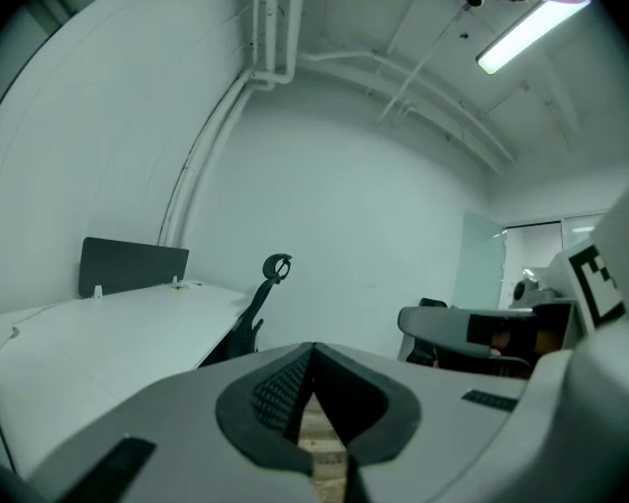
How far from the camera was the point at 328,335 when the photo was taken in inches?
59.23

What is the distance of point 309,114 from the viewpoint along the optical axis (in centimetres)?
155.1

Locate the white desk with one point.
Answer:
[124,324]

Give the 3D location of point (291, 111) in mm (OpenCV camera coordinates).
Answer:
(-236, -1483, 1507)

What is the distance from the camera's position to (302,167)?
1506 millimetres

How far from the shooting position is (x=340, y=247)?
1.56 m

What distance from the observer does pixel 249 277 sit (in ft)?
4.49

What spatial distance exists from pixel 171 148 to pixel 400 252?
2.11 m

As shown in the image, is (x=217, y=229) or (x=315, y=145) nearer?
(x=217, y=229)

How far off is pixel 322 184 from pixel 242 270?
106.7 centimetres

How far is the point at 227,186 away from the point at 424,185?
2.15 meters

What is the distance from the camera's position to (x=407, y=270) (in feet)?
5.55

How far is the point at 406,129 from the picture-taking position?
1.81 meters

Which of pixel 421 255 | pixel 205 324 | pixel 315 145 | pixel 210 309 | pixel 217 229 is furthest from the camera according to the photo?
pixel 421 255

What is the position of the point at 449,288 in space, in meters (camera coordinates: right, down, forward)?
(1.724, 0.451, 1.798)

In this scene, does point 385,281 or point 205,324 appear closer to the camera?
point 205,324

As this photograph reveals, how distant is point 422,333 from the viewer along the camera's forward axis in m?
0.12

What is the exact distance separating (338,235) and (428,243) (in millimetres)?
1110
